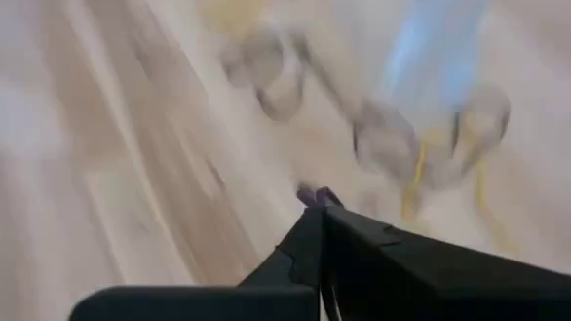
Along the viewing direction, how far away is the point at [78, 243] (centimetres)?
25.7 centimetres or so.
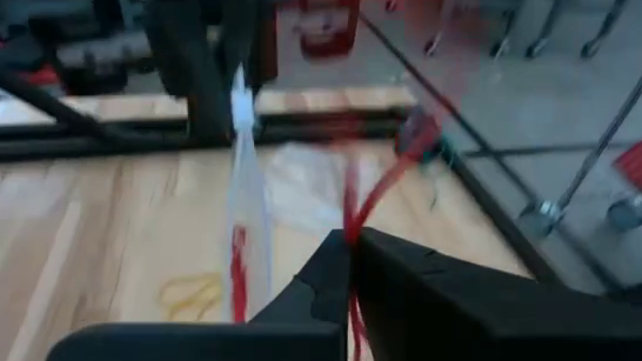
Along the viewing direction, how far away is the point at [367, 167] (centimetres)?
58.2 centimetres or so.
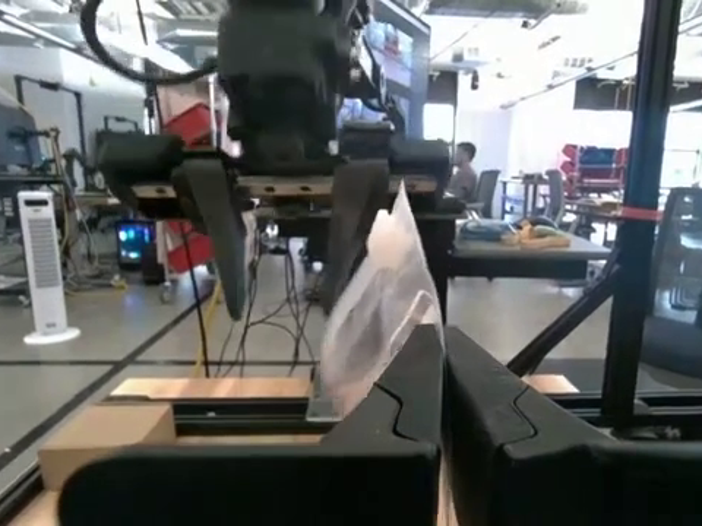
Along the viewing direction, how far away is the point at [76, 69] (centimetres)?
511.0 centimetres or so.
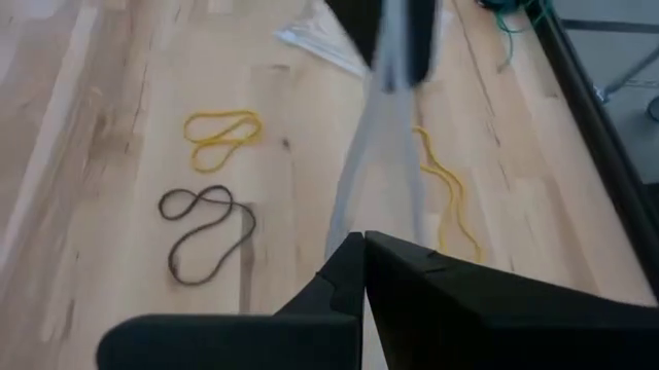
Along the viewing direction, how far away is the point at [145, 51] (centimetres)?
34.0 centimetres or so.
